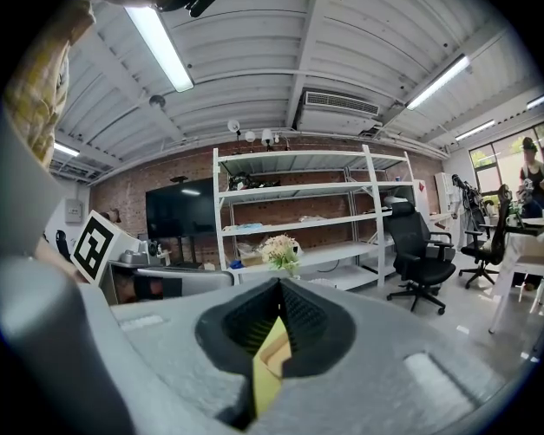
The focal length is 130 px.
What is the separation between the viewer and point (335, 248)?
1.919 m

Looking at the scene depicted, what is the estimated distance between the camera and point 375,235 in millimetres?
1641

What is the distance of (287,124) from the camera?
7.028 ft

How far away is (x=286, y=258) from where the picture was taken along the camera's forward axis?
0.510 metres

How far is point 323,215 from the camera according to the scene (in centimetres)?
224.3

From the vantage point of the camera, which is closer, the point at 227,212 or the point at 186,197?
the point at 186,197

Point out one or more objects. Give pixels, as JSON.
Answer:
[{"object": "table", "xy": [264, 389]}, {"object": "container", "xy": [278, 354]}]

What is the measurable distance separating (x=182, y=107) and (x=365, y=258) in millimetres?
4322

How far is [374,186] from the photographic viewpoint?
5.054 feet

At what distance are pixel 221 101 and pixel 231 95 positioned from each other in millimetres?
205

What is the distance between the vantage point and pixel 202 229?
166.5cm

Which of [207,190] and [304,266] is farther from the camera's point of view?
[304,266]

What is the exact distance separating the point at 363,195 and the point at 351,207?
0.413 metres

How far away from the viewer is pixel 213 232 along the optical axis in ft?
5.471

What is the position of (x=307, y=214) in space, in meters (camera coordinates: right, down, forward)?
(0.620, -0.052, 2.235)

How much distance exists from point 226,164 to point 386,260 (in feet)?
10.376

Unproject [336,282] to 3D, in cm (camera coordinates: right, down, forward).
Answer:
(93.2, 96.4, 169.0)
